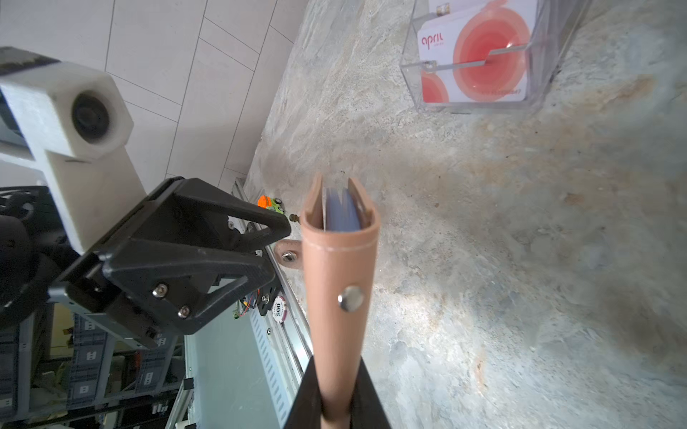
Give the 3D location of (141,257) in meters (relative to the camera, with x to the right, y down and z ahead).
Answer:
(-0.104, 0.015, 0.131)

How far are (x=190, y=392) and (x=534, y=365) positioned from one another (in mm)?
836

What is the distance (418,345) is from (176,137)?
674 mm

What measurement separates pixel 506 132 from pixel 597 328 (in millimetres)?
133

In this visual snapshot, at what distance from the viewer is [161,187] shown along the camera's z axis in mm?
178

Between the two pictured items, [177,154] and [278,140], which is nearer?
[278,140]

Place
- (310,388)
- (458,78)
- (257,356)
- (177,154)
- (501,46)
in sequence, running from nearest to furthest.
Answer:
1. (310,388)
2. (501,46)
3. (458,78)
4. (257,356)
5. (177,154)

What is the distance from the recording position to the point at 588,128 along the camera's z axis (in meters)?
0.152

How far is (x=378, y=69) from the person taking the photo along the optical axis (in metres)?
0.313

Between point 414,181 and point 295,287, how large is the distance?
0.236m

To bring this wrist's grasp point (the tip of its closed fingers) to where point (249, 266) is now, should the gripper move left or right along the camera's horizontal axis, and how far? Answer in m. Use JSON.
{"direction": "left", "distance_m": 0.051}

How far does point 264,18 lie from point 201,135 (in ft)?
0.976

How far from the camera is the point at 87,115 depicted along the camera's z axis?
11.6 cm

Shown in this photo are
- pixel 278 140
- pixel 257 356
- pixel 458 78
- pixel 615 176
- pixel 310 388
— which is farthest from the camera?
pixel 278 140

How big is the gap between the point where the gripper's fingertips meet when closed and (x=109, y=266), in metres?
0.123

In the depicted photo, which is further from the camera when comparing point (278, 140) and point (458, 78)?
point (278, 140)

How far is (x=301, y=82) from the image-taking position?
0.479 m

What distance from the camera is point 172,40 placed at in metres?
0.510

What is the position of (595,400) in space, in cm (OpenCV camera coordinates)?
(14.5, 8.8, 13.3)

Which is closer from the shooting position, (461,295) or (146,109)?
(461,295)

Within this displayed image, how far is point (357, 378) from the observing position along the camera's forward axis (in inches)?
3.08

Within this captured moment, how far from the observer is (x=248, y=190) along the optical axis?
61.3cm

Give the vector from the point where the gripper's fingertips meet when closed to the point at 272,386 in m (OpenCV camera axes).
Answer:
(-0.094, 0.179, 0.278)

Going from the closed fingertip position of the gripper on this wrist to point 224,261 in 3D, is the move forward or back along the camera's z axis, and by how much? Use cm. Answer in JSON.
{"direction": "forward", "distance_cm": 4.7}

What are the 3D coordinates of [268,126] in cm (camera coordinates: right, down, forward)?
(-15.4, -22.6, 57.8)

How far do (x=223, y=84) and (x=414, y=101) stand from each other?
529 mm

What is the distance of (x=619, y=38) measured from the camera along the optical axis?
0.149 metres
